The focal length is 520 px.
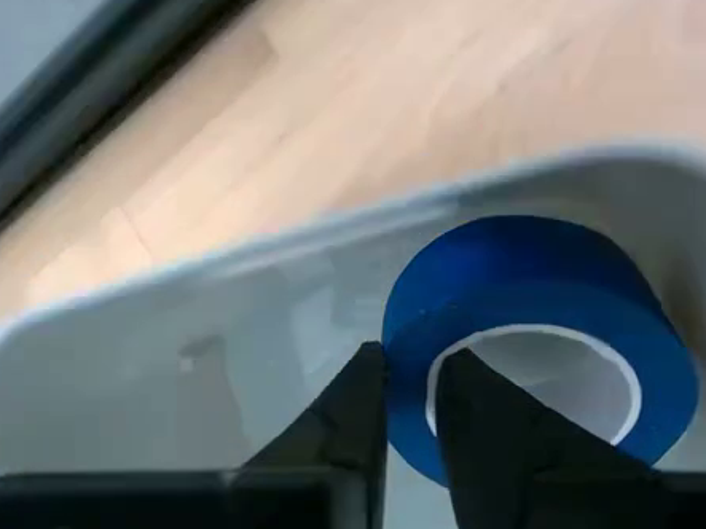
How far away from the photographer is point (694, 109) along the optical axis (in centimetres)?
12.9

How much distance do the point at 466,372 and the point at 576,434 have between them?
0.025 meters

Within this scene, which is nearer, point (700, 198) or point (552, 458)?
point (552, 458)

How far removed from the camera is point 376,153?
151 millimetres

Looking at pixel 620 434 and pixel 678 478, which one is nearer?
pixel 678 478

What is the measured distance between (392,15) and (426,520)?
15.0 cm

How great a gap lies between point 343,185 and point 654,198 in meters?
0.085

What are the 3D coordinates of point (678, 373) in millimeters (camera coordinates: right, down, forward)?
(63, 21, 98)

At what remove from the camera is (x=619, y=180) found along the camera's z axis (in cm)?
13.6

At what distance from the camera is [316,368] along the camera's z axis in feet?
0.526

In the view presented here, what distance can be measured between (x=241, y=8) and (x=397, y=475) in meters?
0.150

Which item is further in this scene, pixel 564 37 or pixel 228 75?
pixel 228 75

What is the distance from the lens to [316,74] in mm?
153

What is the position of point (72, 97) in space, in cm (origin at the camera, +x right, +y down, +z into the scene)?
(-8.6, -5.1, 15.8)

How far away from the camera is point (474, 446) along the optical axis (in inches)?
3.11

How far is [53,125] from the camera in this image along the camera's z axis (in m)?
0.162

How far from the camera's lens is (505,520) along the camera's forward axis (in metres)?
0.067

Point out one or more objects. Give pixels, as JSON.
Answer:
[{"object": "blue tape roll", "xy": [537, 336]}]
